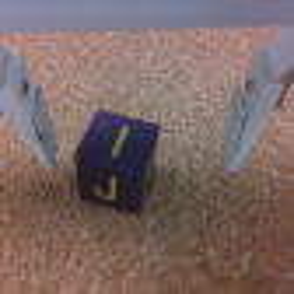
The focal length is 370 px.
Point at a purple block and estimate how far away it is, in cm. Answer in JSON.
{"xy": [124, 159], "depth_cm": 16.2}
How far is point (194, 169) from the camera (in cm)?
21.6
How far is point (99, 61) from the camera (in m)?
0.275
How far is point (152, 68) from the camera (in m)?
0.273
